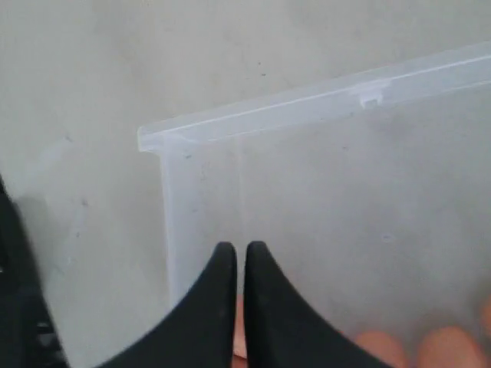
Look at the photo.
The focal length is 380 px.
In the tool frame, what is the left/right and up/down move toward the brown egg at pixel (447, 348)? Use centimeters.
13.4 cm to the right / 12.5 cm down.
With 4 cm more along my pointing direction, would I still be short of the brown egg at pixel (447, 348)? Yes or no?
Yes.
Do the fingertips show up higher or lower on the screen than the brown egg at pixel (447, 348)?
Higher.
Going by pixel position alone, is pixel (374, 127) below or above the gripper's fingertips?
Above.
